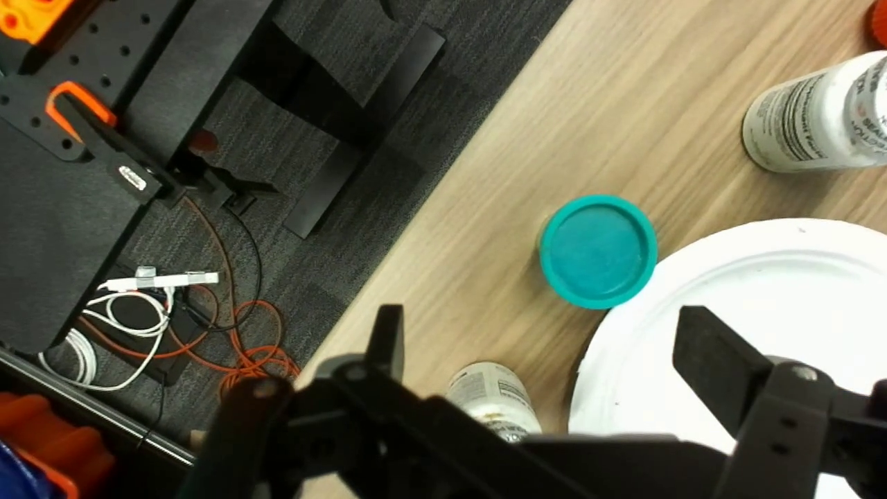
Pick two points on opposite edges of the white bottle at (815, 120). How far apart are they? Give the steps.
Physical size ≈ 4.2 cm
Opposite edges: (813, 73), (819, 170)
Size in the image = sqrt((819 - 813)^2 + (170 - 73)^2) = 97 px
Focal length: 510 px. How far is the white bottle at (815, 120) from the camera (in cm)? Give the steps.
Distance = focal length * physical size / size in the image = 510 * 4.2 / 97 = 22.1 cm
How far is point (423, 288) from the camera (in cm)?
28.0
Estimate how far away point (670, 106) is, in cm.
26.8
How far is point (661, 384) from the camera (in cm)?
28.1
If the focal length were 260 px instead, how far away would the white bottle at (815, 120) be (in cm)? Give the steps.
Distance = focal length * physical size / size in the image = 260 * 4.2 / 97 = 11.3 cm
